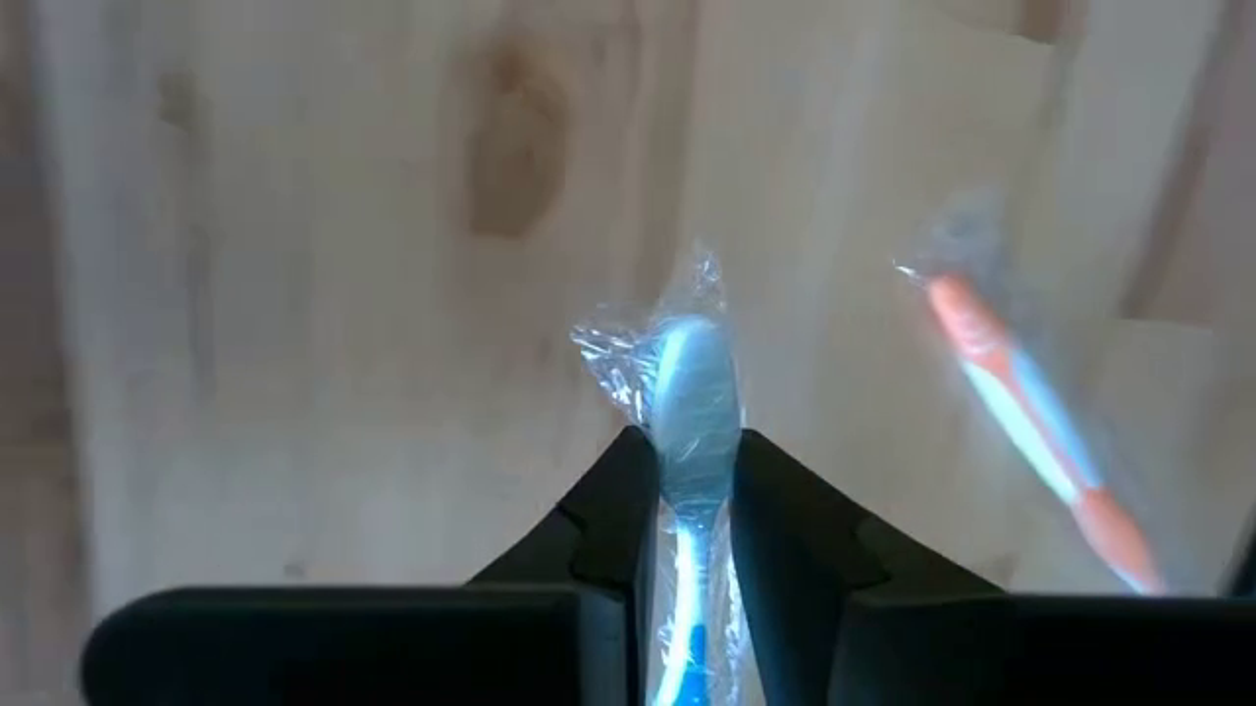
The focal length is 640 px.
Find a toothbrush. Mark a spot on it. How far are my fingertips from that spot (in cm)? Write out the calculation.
Where the fingertips would meet: pixel (691, 469), depth ~ 11.0 cm
Toothbrush: pixel (1001, 369), depth ~ 15.1 cm
Forward = object depth - fingertip depth = 15.1 - 11.0 = 4.1 cm
Right of the fingertips ~ 7.8 cm
Down from the fingertips ~ -1.6 cm
Distance = sqrt(forward**2 + right**2 + down**2) = sqrt(4.1**2 + 7.8**2 + (-1.6)**2) = 9.0 cm
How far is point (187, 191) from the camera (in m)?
0.10
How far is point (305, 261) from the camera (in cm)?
10.3
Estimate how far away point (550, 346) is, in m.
0.12
